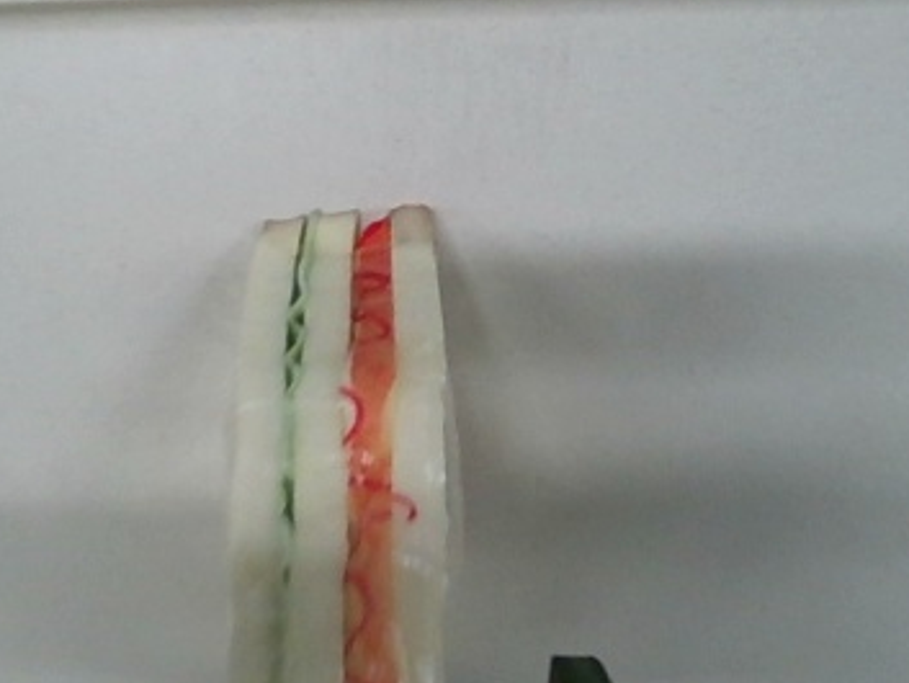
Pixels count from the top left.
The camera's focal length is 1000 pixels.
<question>How far ahead, along the approach direction, is the sandwich located at (343, 490) from the gripper fingers?
a. 27 millimeters
b. 47 millimeters
c. 15 millimeters</question>
<answer>b. 47 millimeters</answer>
<question>Does the robot need to move its hand up or down, as its camera sees things, to point at the sandwich located at (343, 490)?
a. down
b. up</question>
<answer>b. up</answer>
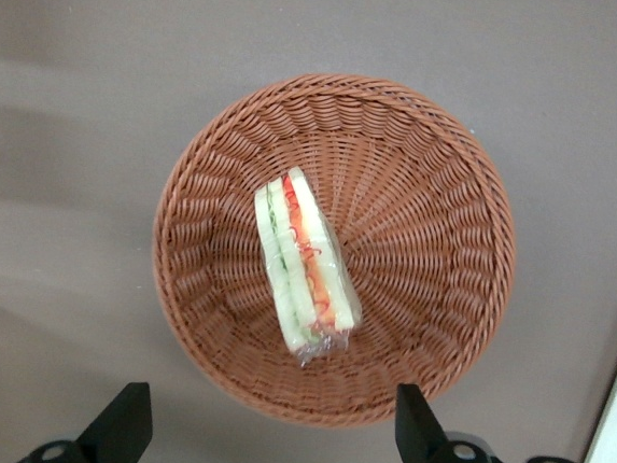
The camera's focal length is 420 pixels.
<question>How far ahead, along the approach direction, is the sandwich from the gripper fingers?
a. 138 millimeters
b. 503 millimeters
c. 962 millimeters
d. 263 millimeters</question>
<answer>a. 138 millimeters</answer>
<question>Does the robot need to move its hand up or down, as its camera sees things, to point at the sandwich?
a. up
b. down</question>
<answer>a. up</answer>
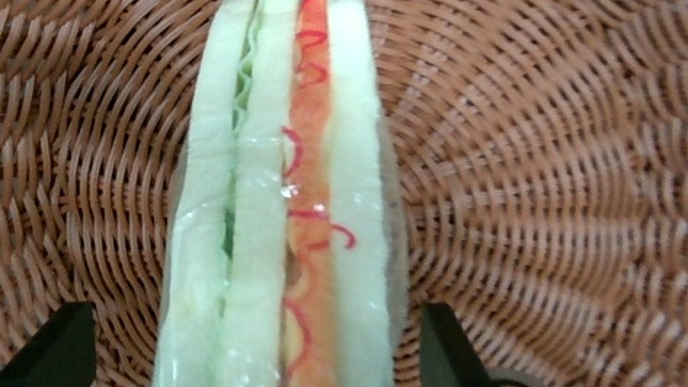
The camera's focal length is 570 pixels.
<question>Does the robot need to move its hand up or down, as its camera sees things, to point at the wrapped sandwich located at (287, 214)?
a. up
b. down</question>
<answer>a. up</answer>
